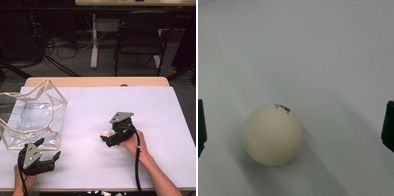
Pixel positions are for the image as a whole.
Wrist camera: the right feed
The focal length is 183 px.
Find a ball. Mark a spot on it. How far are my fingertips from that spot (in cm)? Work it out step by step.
Where the fingertips would meet: pixel (292, 105), depth ~ 11.2 cm
Ball: pixel (274, 134), depth ~ 10.5 cm
Ahead = object depth - fingertip depth = 10.5 - 11.2 = -0.7 cm
Right of the fingertips ~ -1.1 cm
Down from the fingertips ~ 1.6 cm
Distance = sqrt(ahead**2 + right**2 + down**2) = sqrt((-0.7)**2 + (-1.1)**2 + 1.6**2) = 2.1 cm
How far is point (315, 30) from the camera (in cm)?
20.6
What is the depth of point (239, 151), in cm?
13.3
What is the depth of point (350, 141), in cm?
14.0
